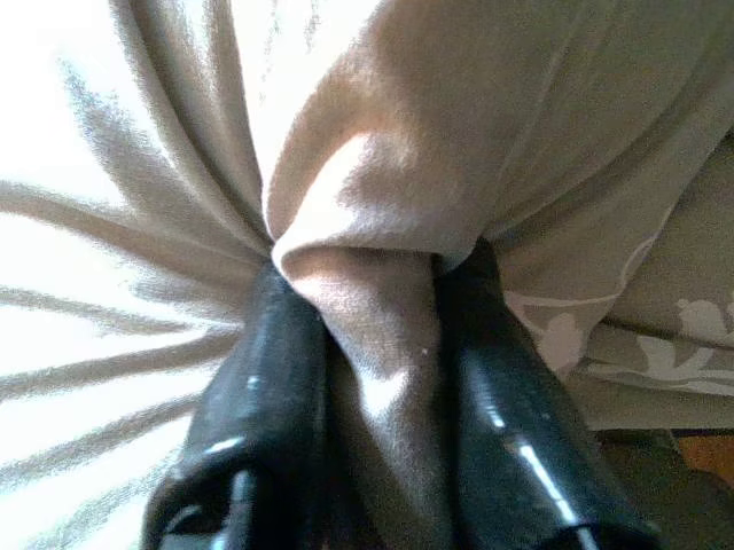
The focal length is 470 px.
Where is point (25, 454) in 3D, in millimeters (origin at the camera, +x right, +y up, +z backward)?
(-65, -36, -87)

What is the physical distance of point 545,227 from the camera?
93 mm

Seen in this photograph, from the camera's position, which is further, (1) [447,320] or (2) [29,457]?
(2) [29,457]

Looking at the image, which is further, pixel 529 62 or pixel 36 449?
pixel 36 449

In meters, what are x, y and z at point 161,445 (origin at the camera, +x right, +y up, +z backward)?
(-0.038, -0.033, -0.084)

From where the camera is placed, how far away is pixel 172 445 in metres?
0.083

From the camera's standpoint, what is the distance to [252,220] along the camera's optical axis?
0.080 m

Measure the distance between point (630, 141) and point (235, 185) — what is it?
0.234 ft

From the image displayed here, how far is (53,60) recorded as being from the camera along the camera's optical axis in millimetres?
74

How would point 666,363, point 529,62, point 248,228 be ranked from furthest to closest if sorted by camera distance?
point 666,363 → point 248,228 → point 529,62

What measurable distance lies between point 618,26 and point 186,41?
64 millimetres

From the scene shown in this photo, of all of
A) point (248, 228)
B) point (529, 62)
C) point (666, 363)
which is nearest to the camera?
point (529, 62)

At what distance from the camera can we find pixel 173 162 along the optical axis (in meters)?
0.076

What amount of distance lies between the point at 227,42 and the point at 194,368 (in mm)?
59

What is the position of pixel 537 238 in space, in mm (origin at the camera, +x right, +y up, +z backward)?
(35, 6, -95)

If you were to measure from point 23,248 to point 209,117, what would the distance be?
5.2 cm

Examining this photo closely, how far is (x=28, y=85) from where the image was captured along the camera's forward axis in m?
0.077

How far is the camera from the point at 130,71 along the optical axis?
0.234ft

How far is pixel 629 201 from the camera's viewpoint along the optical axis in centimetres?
9.4

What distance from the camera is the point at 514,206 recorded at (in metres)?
0.085

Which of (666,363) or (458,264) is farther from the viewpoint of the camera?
(666,363)

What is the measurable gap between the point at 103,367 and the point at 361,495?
2.41 inches
